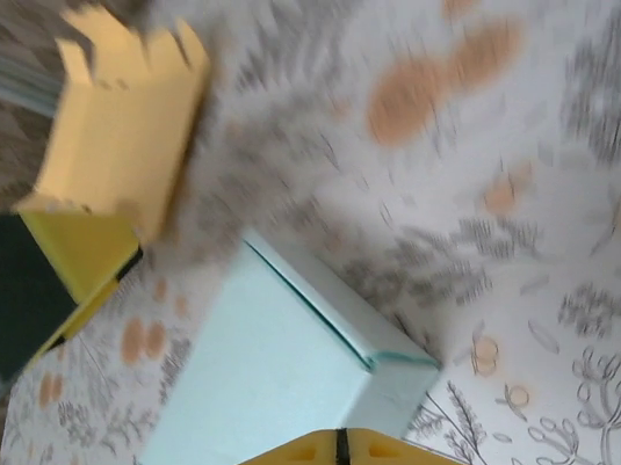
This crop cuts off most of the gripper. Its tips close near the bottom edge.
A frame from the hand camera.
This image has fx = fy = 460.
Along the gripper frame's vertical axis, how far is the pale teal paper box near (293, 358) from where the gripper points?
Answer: 0.032 meters down
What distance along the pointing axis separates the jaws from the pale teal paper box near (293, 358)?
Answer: Roughly 0.078 meters
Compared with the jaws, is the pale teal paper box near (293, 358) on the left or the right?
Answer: Left
